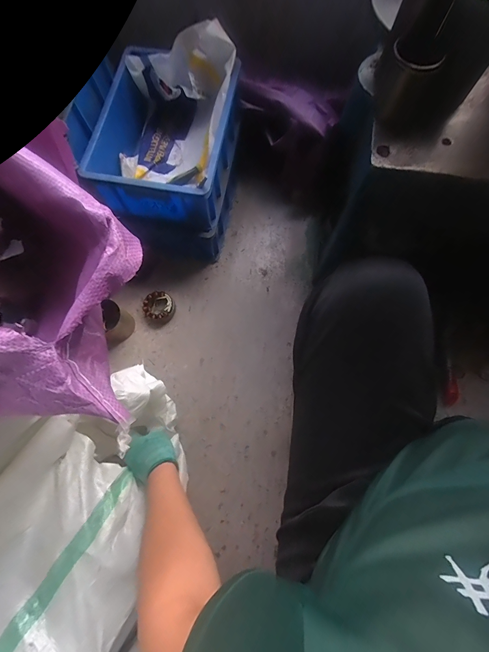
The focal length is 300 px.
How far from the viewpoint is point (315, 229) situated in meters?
0.950

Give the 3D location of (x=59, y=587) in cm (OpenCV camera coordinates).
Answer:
(-27.7, 39.2, 45.4)

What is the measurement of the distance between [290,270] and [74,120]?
0.633m

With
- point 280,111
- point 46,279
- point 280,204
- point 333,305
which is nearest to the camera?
point 333,305

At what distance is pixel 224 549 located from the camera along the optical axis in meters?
0.714

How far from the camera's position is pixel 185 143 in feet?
2.760

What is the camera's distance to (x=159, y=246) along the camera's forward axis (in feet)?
2.770

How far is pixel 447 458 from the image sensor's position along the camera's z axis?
0.954ft

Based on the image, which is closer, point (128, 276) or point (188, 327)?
point (128, 276)

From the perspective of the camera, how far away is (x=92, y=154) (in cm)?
68.5

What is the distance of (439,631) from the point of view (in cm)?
13.8

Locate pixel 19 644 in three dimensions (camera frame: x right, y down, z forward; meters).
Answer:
(-0.315, 0.446, 0.425)

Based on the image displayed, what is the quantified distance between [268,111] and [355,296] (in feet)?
2.293

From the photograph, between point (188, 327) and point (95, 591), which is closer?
point (95, 591)

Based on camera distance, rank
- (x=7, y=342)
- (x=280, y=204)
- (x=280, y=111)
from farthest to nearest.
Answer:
(x=280, y=204)
(x=280, y=111)
(x=7, y=342)

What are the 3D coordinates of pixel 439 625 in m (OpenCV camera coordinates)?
(0.091, 0.139, 0.141)

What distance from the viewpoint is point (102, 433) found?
65.7 centimetres

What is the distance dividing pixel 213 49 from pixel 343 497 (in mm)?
934

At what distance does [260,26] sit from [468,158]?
2.839ft

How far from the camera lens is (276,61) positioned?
3.625 ft

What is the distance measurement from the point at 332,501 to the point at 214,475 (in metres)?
0.478

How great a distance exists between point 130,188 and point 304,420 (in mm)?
624
